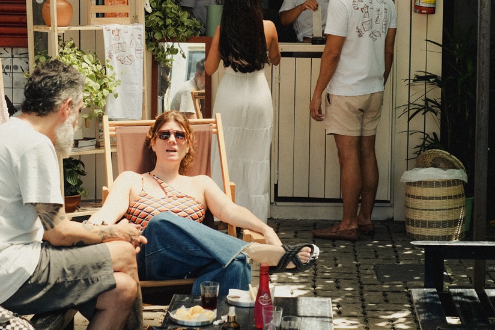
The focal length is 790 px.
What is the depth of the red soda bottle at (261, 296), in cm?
316.6
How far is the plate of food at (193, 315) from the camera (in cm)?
318.4
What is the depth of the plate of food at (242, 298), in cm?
339.6
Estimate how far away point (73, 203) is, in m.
6.121
